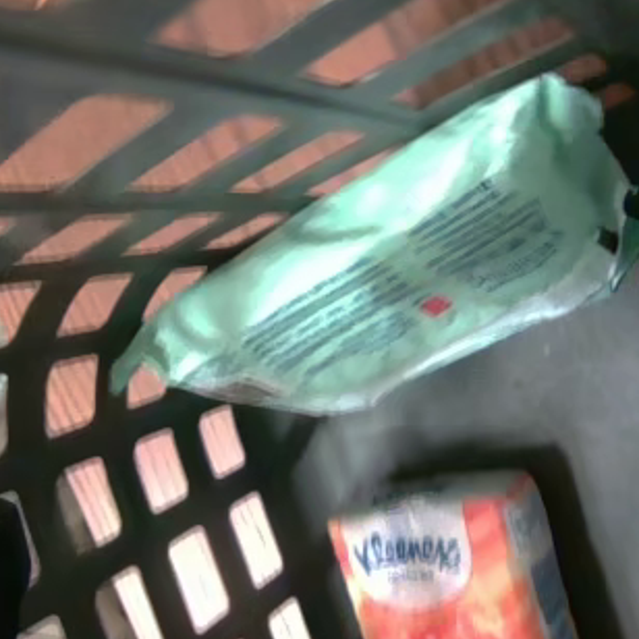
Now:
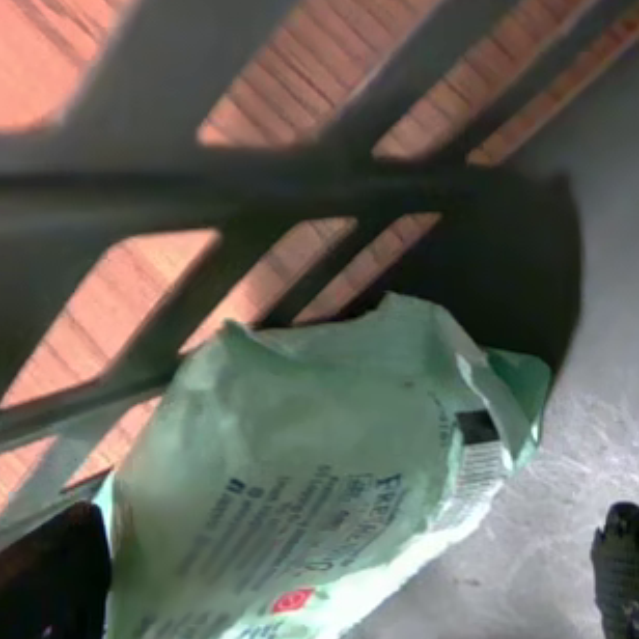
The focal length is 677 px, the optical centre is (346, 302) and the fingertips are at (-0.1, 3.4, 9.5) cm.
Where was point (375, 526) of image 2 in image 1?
[528, 265]
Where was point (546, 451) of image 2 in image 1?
[619, 295]
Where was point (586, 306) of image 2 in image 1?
out of view
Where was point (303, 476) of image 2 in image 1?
[525, 197]
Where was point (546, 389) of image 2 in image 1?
[637, 250]
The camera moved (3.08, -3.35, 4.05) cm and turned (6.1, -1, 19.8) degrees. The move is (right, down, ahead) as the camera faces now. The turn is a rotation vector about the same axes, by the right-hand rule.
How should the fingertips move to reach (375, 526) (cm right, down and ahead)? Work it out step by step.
Same point in image 1: (528, 265)
Lens distortion: small
Without the rotation = (528, 265) rotated by (-6.1, 1, -19.8) degrees = (529, 274)
Shift in y = 274 − 526 = -252 px
Pixels from centre = 274 − 302 = -28 px
Depth = (focal length × move down − pixels from centre × move ahead) / shift = (677 × (-3.35) − (-28) × 4.05) / (-252) = (-2267.95 − (-113.4)) / (-252) = -2154.55 / (-252) = 8.5 cm
Right of the camera = (x − centre x) × depth / focal length = (375 − 346) × 8.5 / 677 = 0.4 cm
Down from the camera = (y − centre y) × depth / focal length = (526 − 302) × 8.5 / 677 = 2.8 cm
From the fingertips = (right, down, depth) − fingertips = (0.4, 2.8, 8.5) − (-0.1, 3.4, 9.5) = (0.5, -0.6, -1.0) cm
Between the fingers? yes
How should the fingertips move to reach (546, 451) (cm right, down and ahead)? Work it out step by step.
Same point in image 1: (619, 295)
Lens distortion: small
Without the rotation = (619, 295) rotated by (-6.1, 1, -19.8) degrees = (626, 271)
Shift in y = 271 − 451 = -180 px
Pixels from centre = 271 − 302 = -31 px
Depth = (focal length × move down − pixels from centre × move ahead) / shift = (677 × (-3.35) − (-31) × 4.05) / (-180) = (-2267.95 − (-125.55)) / (-180) = -2142.4 / (-180) = 11.9 cm
Right of the camera = (x − centre x) × depth / focal length = (546 − 346) × 11.9 / 677 = 3.5 cm
Down from the camera = (y − centre y) × depth / focal length = (451 − 302) × 11.9 / 677 = 2.6 cm
From the fingertips = (right, down, depth) − fingertips = (3.5, 2.6, 11.9) − (-0.1, 3.4, 9.5) = (3.6, -0.8, 2.4) cm
Between the fingers? no
